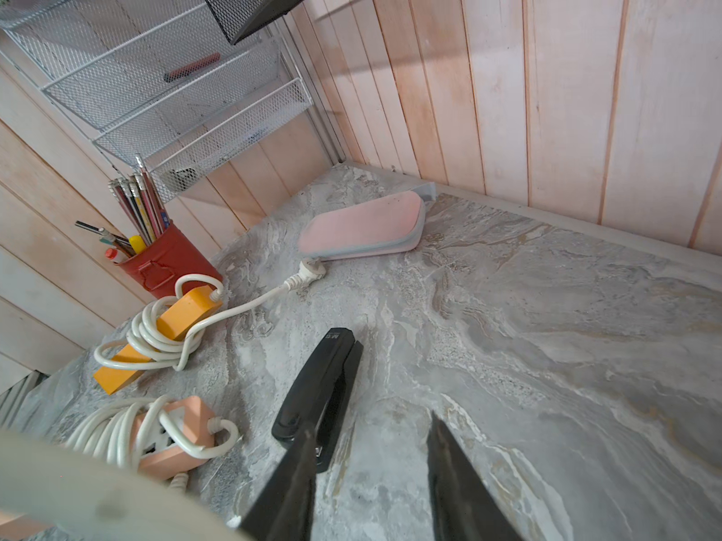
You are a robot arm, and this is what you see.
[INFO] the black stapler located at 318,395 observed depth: 22.3 centimeters
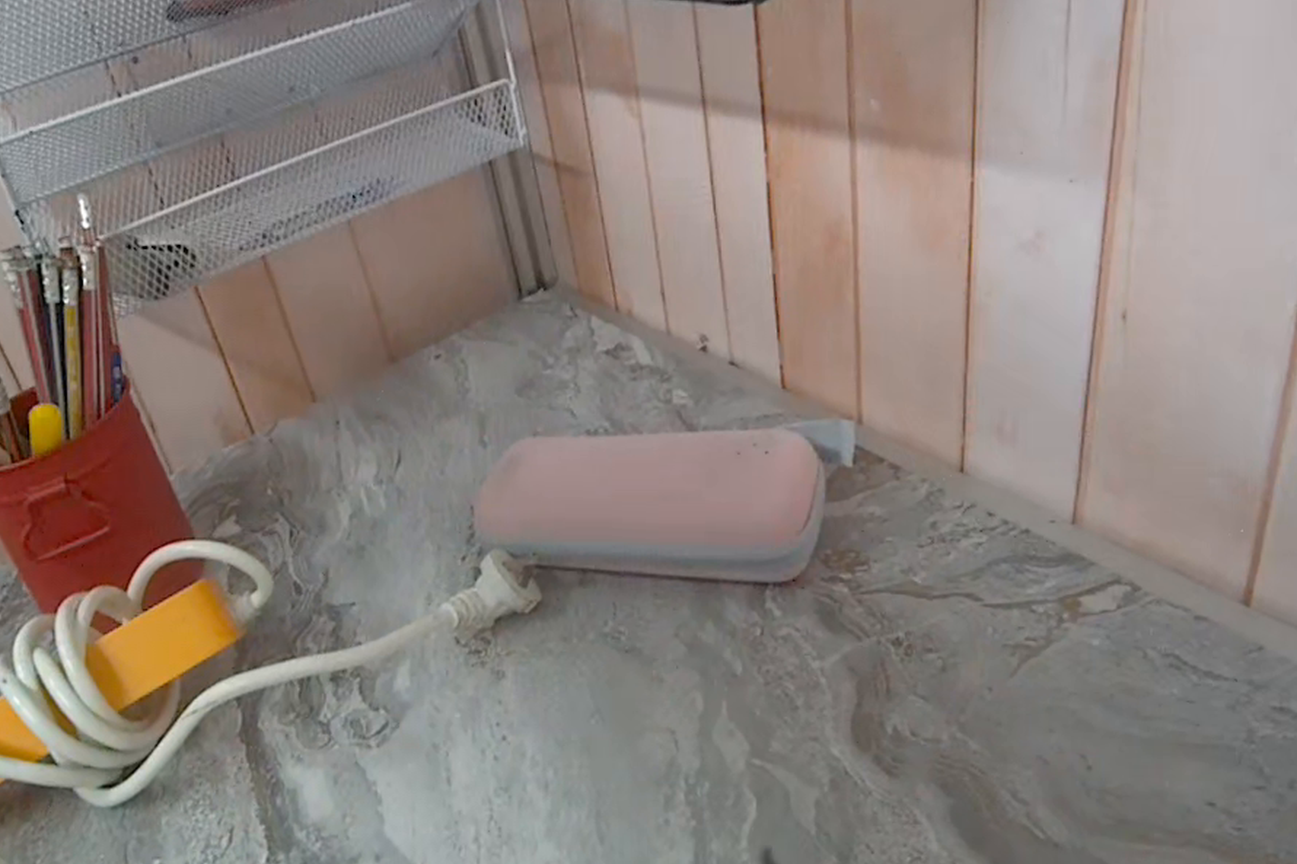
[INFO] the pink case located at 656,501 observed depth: 47.4 centimeters
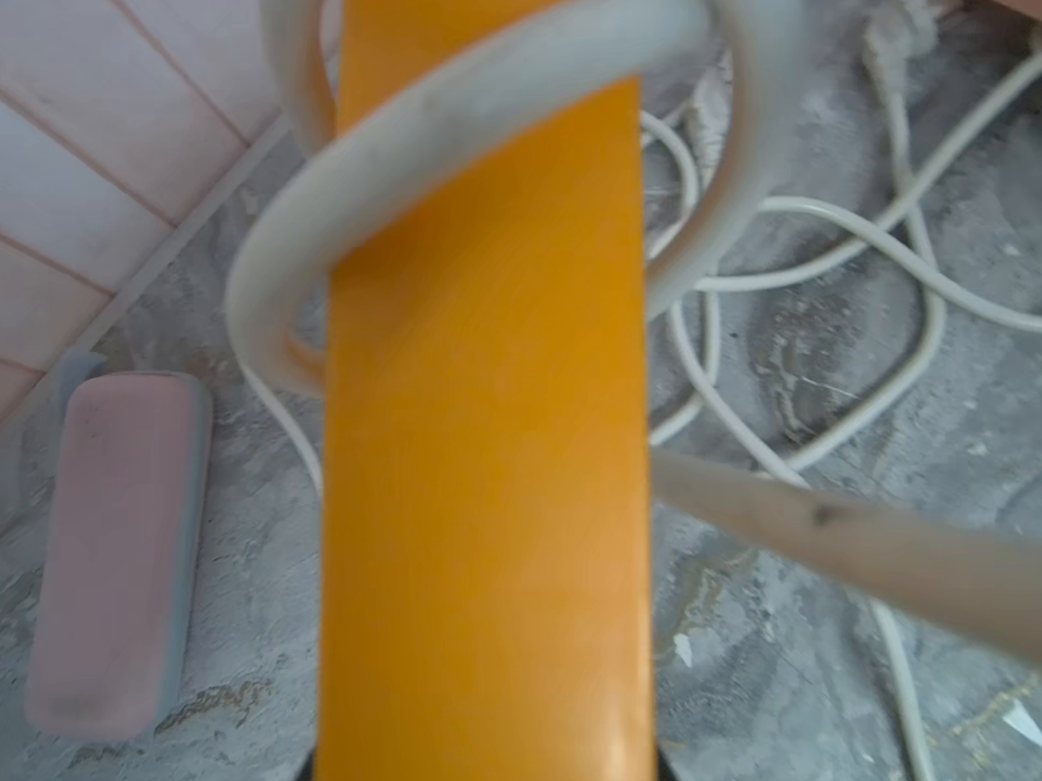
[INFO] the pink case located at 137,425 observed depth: 29.1 centimeters
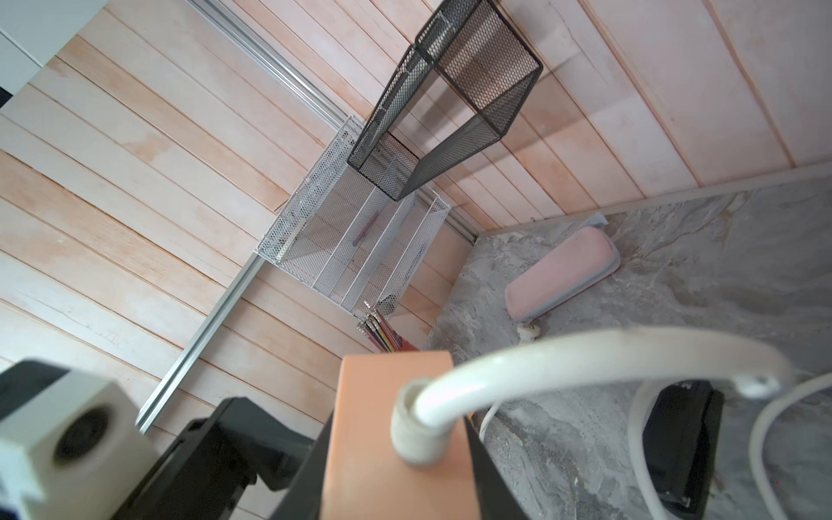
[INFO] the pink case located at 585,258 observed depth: 41.5 centimeters
